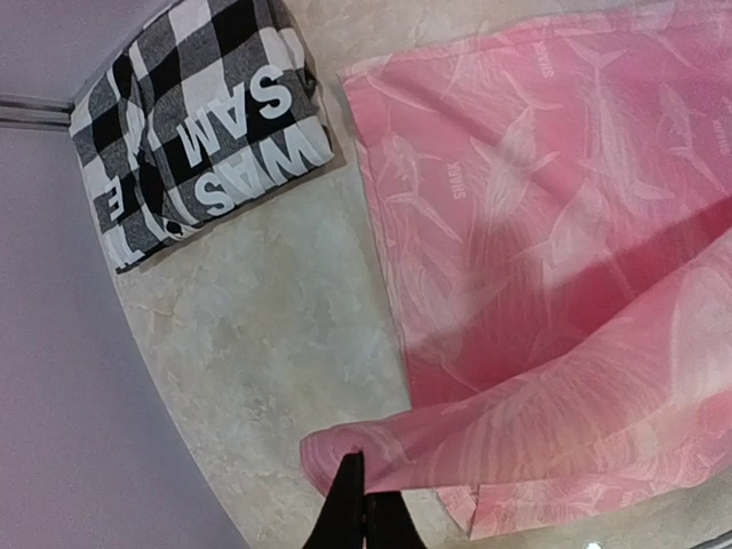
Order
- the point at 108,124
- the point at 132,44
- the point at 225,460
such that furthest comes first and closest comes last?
the point at 225,460 → the point at 108,124 → the point at 132,44

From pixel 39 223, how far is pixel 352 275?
0.384 m

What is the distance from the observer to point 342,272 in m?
0.285

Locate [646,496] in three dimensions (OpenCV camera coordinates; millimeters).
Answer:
(232, 187, 222)

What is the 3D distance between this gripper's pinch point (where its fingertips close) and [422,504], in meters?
0.260

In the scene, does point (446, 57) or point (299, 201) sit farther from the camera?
point (299, 201)

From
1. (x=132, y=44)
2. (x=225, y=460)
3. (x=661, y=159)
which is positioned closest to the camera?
(x=661, y=159)

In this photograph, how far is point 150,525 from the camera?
0.328 m

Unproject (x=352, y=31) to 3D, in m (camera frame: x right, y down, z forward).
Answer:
(-0.008, -0.176, 0.253)

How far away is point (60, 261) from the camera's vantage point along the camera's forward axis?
0.362m

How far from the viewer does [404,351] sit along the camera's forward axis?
0.916 feet

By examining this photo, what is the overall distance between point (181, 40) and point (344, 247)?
8.39 inches

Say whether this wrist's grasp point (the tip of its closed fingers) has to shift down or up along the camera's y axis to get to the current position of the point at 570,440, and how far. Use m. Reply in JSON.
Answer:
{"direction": "down", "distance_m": 0.048}

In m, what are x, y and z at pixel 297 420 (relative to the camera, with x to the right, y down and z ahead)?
(-0.057, 0.133, 0.321)

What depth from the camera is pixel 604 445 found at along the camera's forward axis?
19.1 cm

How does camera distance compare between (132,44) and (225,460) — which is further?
(225,460)

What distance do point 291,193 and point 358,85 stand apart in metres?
0.096

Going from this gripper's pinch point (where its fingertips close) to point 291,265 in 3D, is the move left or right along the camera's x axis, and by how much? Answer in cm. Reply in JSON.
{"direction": "left", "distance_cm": 5.6}

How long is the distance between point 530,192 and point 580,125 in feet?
0.192

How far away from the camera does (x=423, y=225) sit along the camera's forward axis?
261mm

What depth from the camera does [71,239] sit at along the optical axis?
382 millimetres

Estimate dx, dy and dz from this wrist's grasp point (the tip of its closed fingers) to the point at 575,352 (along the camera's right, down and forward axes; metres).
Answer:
(0.131, -0.001, 0.120)

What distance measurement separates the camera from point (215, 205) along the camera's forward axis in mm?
278

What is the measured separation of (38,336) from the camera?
1.012ft

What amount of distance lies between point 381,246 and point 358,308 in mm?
49

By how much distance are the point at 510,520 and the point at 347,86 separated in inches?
14.41

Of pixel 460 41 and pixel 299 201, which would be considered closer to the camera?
pixel 460 41
